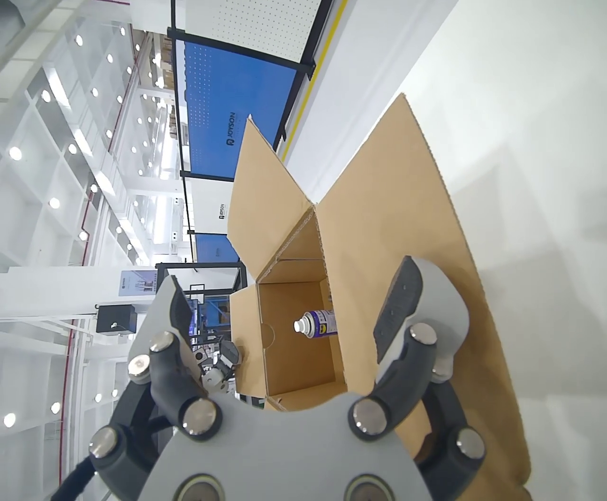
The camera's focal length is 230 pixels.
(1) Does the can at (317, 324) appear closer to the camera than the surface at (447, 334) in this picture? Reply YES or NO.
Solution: NO
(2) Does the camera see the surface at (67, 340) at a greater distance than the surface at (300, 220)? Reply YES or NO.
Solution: YES
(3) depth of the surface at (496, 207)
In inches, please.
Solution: around 8.3 in
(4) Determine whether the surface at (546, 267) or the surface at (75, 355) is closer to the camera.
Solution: the surface at (546, 267)
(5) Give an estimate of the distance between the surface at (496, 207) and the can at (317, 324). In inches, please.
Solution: around 11.1 in
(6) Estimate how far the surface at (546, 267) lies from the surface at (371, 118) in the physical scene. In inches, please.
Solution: around 57.7 in
